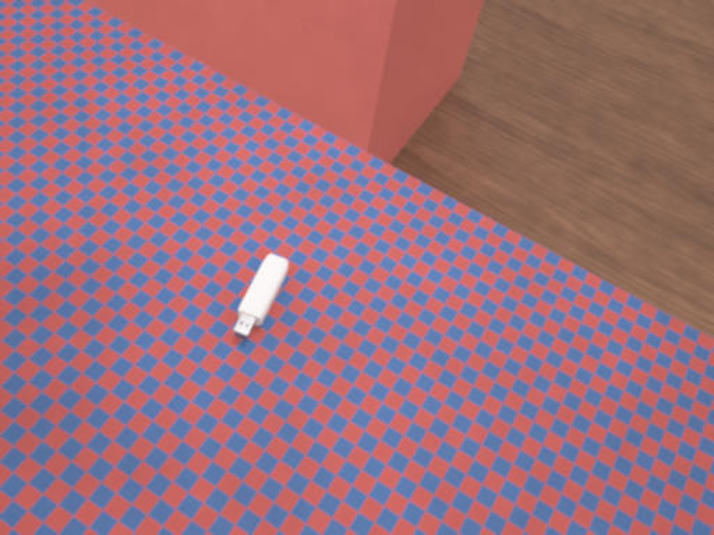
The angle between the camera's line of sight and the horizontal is 56 degrees.
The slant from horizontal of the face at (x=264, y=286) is 1 degree.
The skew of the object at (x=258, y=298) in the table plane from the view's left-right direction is 71 degrees.
